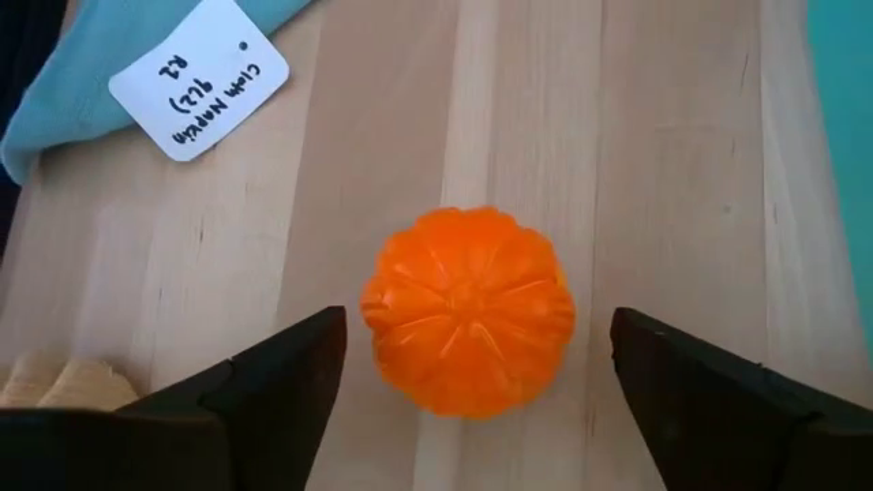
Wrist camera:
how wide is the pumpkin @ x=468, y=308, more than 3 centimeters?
yep
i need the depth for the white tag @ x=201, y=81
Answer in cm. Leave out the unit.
14.4
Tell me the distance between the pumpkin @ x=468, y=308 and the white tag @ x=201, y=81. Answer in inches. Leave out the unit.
4.7
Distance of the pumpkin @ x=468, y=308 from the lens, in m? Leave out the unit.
0.093
